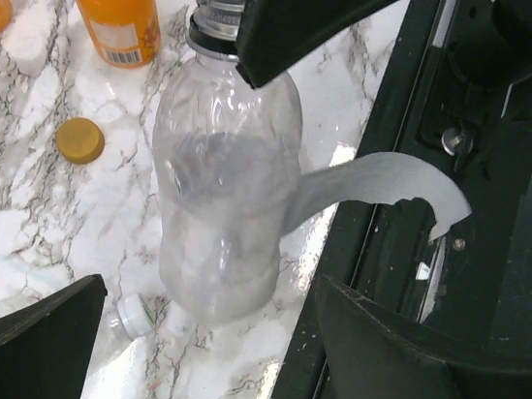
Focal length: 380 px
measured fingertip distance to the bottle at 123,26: 25.2 centimeters
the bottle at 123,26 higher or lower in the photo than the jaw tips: higher
